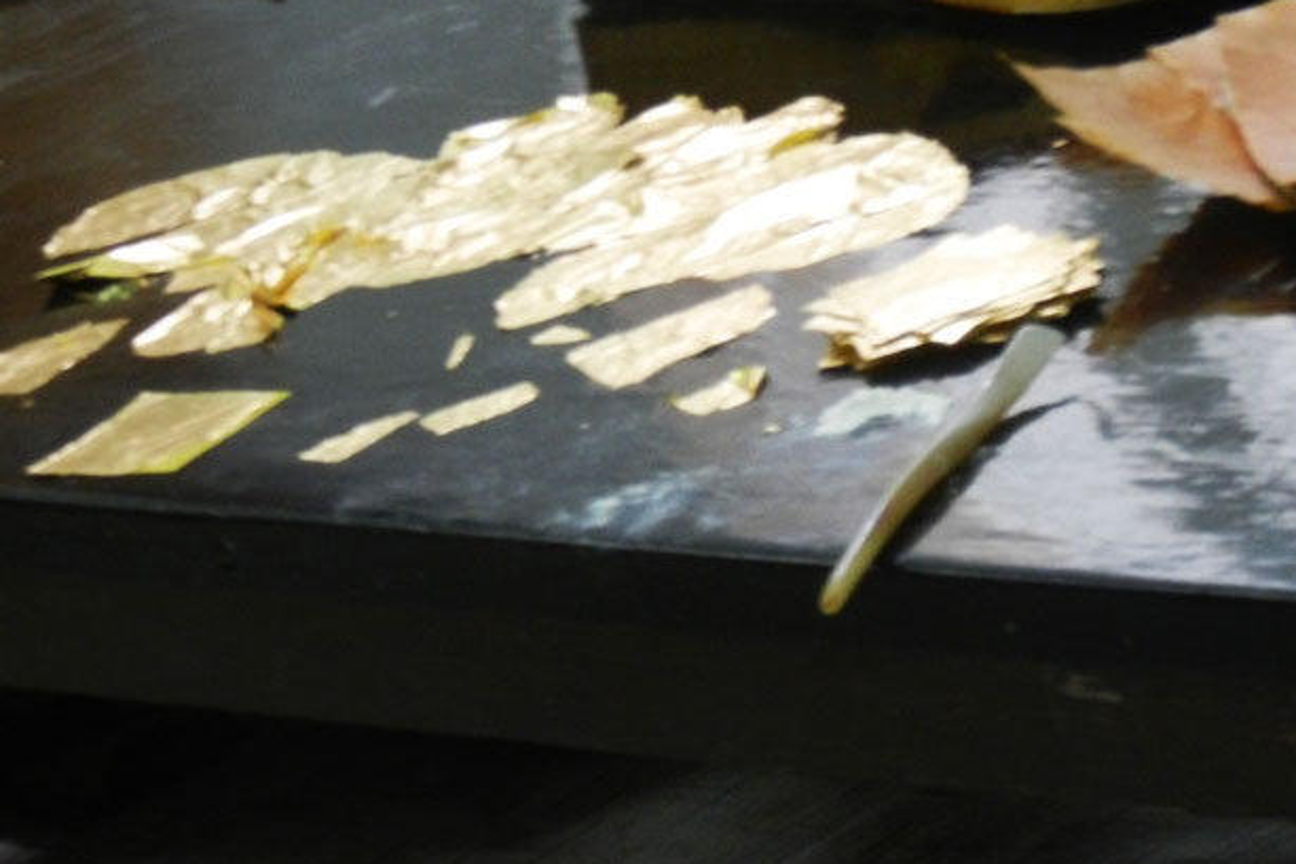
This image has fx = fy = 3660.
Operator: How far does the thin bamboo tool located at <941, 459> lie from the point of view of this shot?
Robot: 66.4 centimeters.
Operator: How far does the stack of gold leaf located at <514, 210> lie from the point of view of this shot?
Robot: 81.7 centimeters.
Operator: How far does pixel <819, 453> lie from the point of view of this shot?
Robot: 68.7 centimeters.
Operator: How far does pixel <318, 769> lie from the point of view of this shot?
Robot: 111.4 centimeters.
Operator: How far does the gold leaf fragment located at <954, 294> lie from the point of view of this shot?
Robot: 71.8 centimeters.
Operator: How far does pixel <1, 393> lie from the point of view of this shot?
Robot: 80.5 centimeters.
